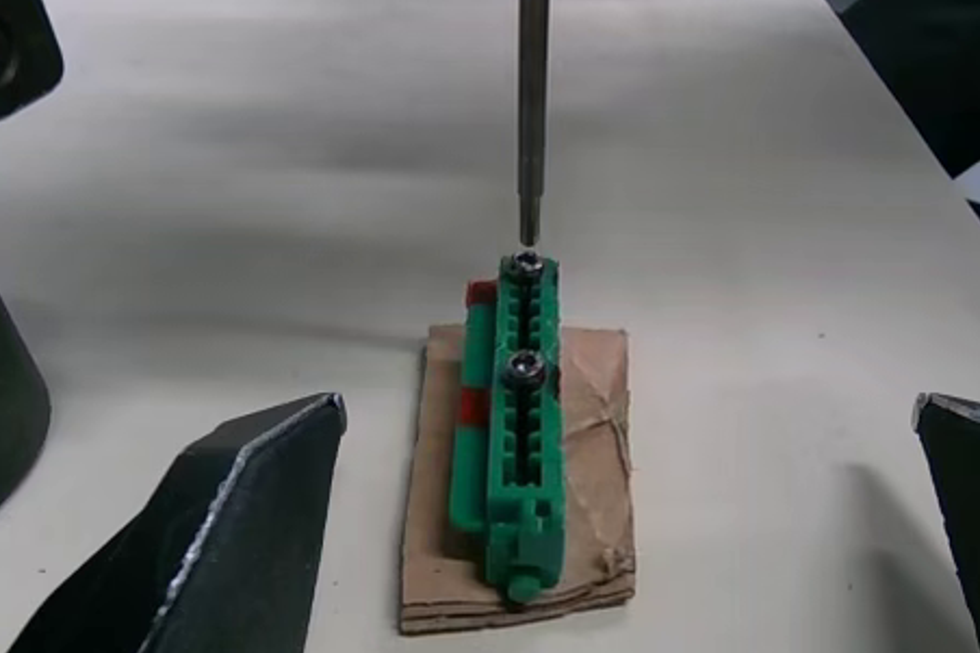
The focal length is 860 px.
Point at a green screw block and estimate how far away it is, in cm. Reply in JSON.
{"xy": [506, 467], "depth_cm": 9.6}
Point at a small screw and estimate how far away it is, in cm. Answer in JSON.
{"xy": [525, 372], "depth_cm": 10.2}
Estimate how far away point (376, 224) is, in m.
0.161
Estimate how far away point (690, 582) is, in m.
0.105
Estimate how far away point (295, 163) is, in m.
0.178
